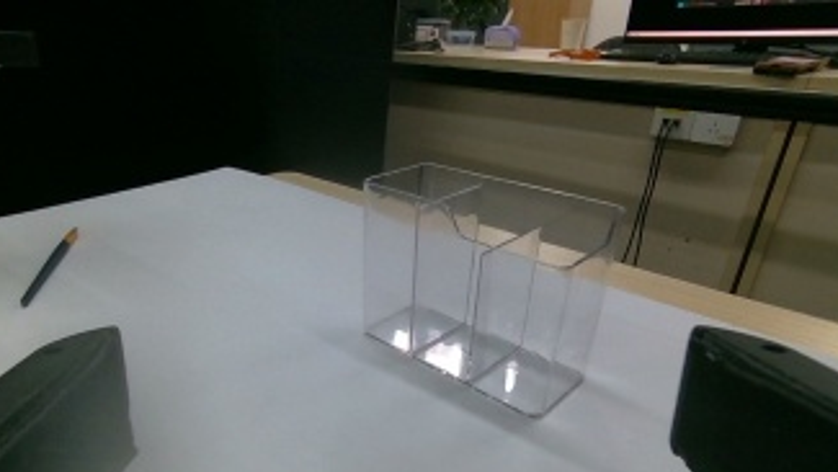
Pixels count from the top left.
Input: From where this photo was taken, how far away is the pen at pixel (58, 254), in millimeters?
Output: ~471 mm
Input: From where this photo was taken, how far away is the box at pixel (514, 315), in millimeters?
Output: ~277 mm
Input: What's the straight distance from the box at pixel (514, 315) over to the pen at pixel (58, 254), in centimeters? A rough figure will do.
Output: ~38 cm
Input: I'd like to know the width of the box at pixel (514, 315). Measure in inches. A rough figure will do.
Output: ~5 in
